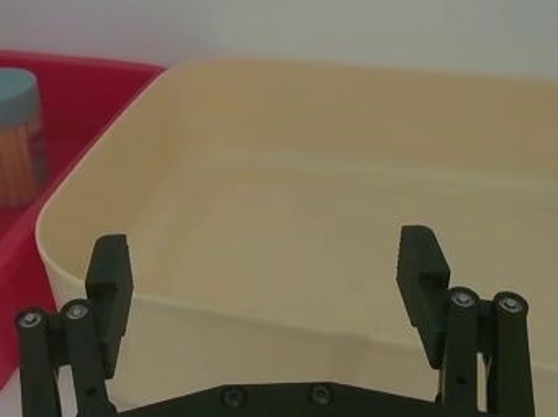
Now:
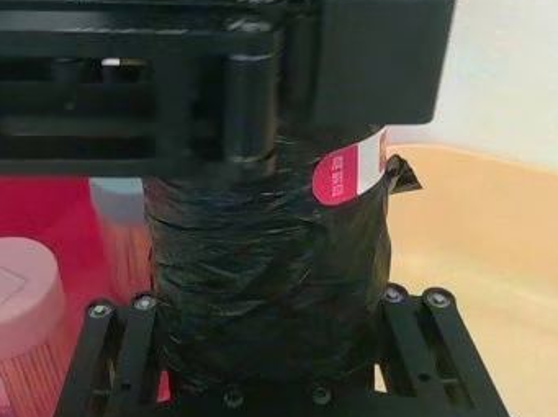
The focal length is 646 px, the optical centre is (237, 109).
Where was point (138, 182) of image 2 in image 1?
out of view
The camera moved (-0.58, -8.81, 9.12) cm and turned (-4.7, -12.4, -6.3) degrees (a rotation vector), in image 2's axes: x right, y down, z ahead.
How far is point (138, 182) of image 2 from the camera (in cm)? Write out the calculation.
Match in image 1: out of view, so can't triangulate
Depth: about 31.3 cm
